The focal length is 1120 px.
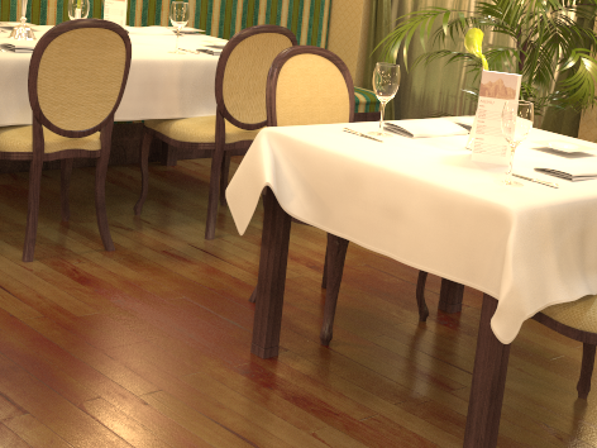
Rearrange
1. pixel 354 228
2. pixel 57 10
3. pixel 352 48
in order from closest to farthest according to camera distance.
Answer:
pixel 354 228
pixel 57 10
pixel 352 48

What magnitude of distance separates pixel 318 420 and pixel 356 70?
4678 mm

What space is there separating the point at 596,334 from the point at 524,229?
1.33 feet

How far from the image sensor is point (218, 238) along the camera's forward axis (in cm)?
499

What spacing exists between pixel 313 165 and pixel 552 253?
31.2 inches

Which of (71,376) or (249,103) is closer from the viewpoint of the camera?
(71,376)

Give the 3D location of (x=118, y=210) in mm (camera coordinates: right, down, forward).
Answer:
(-831, -65, 5279)

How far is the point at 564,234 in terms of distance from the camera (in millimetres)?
2955

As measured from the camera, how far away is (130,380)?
345 cm

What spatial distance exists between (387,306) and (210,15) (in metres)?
3.36

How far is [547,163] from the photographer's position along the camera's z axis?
339 centimetres

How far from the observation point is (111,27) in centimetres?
433

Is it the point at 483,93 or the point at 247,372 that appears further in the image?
the point at 247,372

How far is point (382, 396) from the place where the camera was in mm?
3481

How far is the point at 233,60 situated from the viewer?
15.6 feet

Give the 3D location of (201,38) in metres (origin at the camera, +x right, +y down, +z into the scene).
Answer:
(-0.50, -0.96, 5.80)

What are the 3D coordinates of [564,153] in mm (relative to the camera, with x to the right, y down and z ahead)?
(866, -227, 3595)

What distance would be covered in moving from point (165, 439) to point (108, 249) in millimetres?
1691

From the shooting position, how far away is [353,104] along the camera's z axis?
4267mm

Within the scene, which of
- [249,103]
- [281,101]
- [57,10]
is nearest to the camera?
[281,101]

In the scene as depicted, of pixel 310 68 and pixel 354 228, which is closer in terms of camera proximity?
pixel 354 228

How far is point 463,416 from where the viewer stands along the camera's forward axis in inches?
133

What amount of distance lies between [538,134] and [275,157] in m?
1.04
